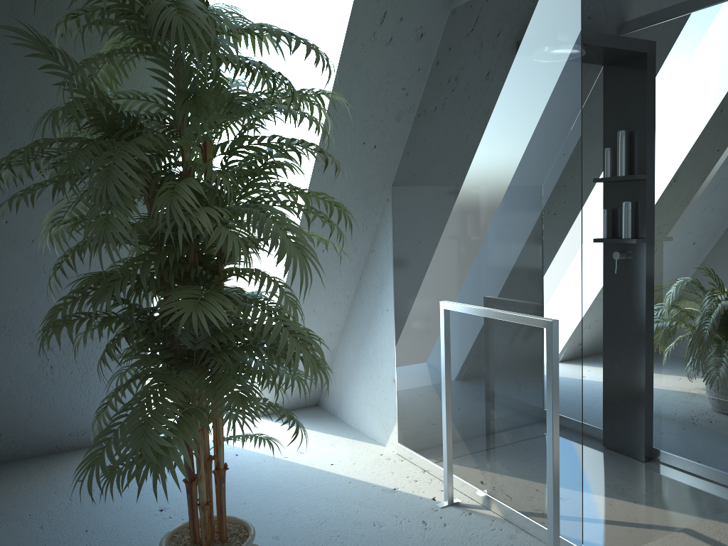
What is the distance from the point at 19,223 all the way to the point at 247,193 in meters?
1.19

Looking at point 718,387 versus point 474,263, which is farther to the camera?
point 718,387

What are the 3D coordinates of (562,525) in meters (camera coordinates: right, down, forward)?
(0.70, 0.89, 2.24)

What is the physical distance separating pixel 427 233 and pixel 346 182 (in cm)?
47

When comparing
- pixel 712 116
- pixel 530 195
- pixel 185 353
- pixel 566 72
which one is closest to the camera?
pixel 185 353

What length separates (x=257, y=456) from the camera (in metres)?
3.26

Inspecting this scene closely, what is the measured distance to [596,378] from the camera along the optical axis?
3344 mm

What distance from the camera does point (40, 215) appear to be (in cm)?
248

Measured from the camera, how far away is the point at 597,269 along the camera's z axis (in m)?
3.29

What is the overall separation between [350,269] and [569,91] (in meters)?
1.63

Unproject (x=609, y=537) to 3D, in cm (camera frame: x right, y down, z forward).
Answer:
(91, 98, 235)

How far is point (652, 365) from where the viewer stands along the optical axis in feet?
9.91

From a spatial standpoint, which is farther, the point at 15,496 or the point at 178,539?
the point at 15,496

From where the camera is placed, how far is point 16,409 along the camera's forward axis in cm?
309

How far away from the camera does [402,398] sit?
3.16 m

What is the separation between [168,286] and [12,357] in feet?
4.95

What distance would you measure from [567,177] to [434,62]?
93cm

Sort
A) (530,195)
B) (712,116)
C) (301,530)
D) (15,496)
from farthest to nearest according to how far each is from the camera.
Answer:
(15,496)
(712,116)
(301,530)
(530,195)

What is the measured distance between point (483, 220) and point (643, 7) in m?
1.47

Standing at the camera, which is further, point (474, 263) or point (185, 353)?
point (474, 263)

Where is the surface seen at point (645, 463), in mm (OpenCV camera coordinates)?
(1350, 916, 3026)

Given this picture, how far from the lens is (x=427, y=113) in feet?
9.18

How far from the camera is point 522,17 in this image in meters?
2.24
